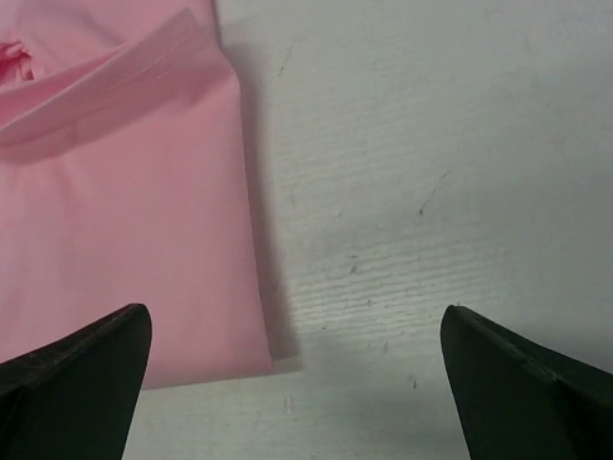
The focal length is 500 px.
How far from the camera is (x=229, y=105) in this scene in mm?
244

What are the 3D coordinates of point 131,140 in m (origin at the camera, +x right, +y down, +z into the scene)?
(-0.092, -0.047, 0.261)

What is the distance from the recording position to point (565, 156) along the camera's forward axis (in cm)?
18.6

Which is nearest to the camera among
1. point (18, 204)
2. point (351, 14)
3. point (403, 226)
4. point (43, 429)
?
point (43, 429)

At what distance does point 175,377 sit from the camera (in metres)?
0.218

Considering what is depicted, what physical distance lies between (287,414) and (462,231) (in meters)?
0.103

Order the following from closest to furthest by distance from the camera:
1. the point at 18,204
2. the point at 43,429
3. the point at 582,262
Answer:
the point at 43,429, the point at 582,262, the point at 18,204

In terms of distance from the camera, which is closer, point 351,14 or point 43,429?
point 43,429

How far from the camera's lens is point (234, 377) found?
0.704ft

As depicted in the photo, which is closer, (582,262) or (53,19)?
(582,262)

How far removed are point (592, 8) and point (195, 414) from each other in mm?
231

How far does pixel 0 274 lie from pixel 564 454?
0.936 feet

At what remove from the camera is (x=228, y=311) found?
217mm

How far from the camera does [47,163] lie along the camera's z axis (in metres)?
0.274

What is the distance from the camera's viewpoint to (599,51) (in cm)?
19.0

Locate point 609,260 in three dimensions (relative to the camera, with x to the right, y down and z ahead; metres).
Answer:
(0.106, 0.011, 0.174)

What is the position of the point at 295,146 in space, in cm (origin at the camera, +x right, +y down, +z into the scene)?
(-0.5, -3.8, 22.8)

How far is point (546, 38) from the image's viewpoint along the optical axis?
0.198m

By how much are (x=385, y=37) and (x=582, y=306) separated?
137mm

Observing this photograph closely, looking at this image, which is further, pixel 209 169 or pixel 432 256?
pixel 209 169

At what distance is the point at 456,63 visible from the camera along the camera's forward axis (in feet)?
0.685

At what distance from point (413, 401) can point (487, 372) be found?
85 millimetres

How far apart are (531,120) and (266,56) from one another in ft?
0.410
